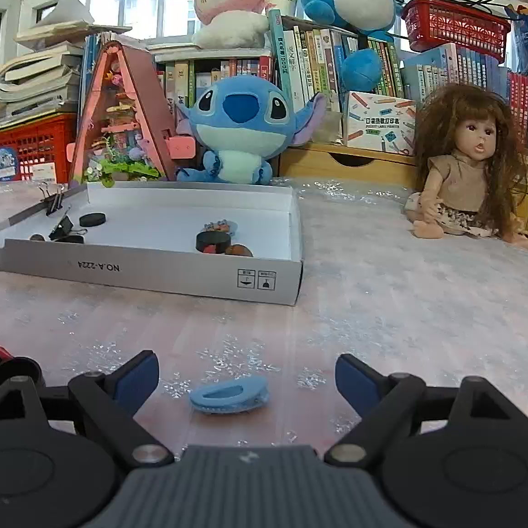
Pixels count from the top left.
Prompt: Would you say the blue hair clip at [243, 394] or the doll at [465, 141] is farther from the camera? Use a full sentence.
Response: For the blue hair clip at [243, 394] versus the doll at [465, 141], the deeper object is the doll.

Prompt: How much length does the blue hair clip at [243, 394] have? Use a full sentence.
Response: A ruler laid along the blue hair clip at [243, 394] would read about 3.8 cm.

